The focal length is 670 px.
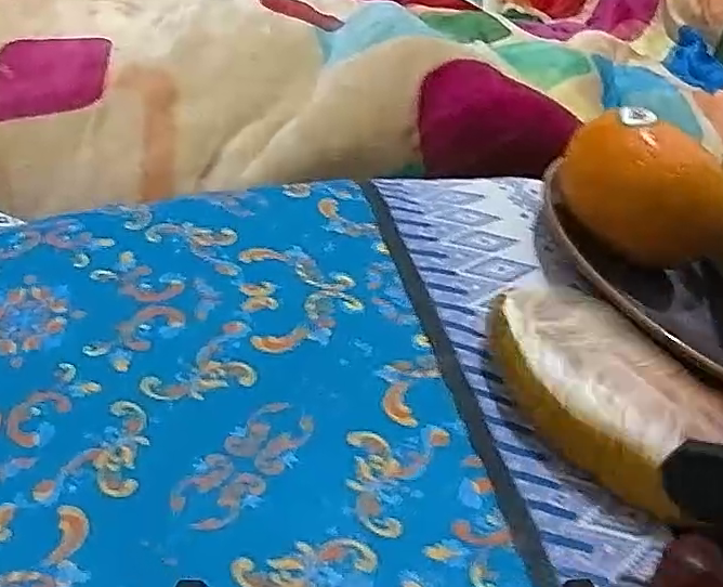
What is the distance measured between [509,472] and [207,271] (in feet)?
0.39

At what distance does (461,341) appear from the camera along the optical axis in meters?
0.21

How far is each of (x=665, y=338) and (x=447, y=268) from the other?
82mm

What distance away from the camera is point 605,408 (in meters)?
0.17

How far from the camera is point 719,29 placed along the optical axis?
70.7 cm

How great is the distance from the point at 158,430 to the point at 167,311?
49 mm

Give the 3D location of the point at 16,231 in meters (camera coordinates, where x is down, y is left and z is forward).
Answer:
(-0.030, 0.135, 0.237)

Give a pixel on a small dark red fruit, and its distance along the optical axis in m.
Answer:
(692,574), 0.133 m

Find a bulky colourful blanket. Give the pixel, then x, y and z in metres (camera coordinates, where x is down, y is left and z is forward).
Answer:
[278,52], at (-0.186, 0.063, 0.485)

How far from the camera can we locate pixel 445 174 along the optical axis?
45.2 centimetres

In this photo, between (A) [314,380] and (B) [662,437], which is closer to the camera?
(B) [662,437]

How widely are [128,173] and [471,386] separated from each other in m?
0.30

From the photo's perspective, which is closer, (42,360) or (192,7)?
(42,360)

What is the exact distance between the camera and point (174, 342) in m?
0.19

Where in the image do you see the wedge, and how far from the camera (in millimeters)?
(592, 388), 171 millimeters

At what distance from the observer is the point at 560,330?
0.19m

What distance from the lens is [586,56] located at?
0.57 meters

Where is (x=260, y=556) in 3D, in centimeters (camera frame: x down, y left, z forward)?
(5.8, 2.3, 14.0)

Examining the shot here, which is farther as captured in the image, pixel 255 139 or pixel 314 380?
pixel 255 139

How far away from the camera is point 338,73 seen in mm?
451
